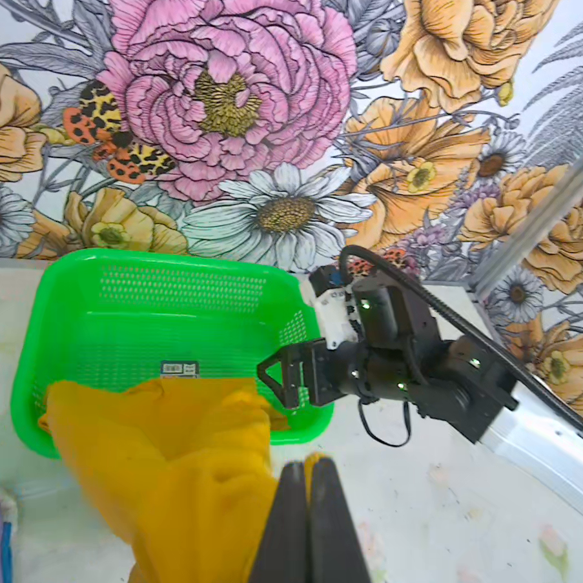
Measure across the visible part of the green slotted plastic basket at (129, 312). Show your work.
Actual size ≈ 36.1 cm
Edges: (16, 374), (277, 269)
Size in pixels = √((277 − 16)² + (374 − 269)²) = 281 px
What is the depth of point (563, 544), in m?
0.69
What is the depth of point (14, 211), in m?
0.63
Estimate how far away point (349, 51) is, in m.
0.59
